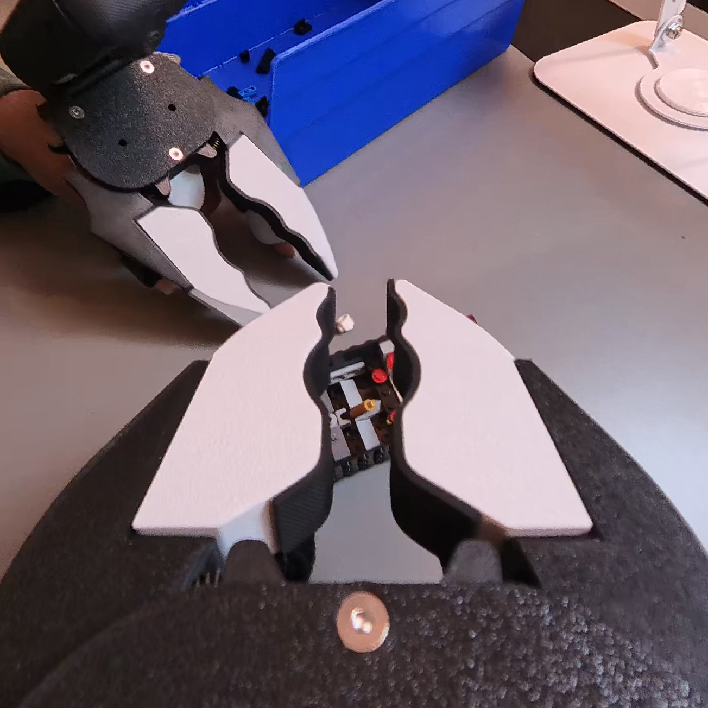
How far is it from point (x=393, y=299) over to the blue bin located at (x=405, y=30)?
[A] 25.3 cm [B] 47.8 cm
[A] 25.3 cm
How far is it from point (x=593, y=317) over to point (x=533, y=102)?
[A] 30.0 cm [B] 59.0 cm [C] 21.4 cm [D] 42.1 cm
[C] 21.4 cm
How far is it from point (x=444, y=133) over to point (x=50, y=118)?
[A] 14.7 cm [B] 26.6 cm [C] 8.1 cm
[B] 26.6 cm
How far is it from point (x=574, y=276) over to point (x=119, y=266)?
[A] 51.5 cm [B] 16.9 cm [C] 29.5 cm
[C] 29.5 cm
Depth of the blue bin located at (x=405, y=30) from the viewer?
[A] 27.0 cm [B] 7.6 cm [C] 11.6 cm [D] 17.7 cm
[A] 27.0 cm
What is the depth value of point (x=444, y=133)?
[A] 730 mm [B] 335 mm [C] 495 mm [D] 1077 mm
[B] 335 mm
